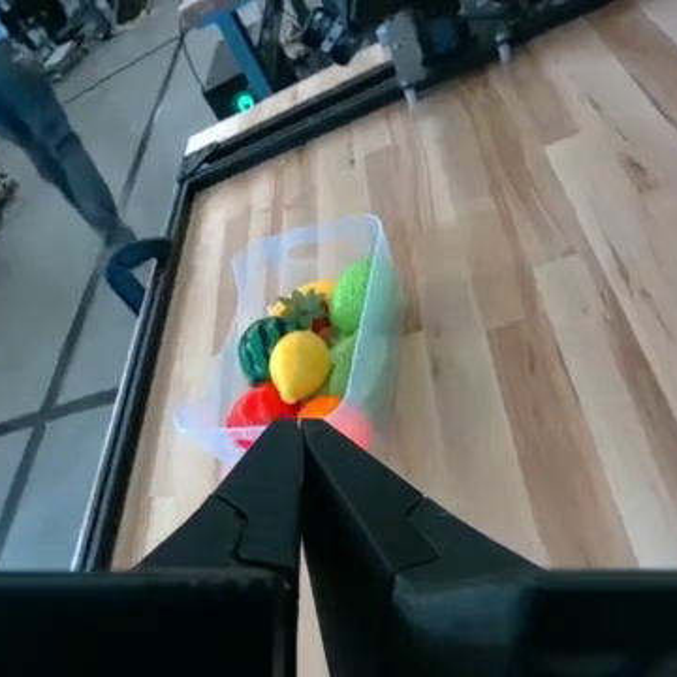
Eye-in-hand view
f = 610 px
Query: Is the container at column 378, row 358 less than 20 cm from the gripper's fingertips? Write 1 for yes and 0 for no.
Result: 0
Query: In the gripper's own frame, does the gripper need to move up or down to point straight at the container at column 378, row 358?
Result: down
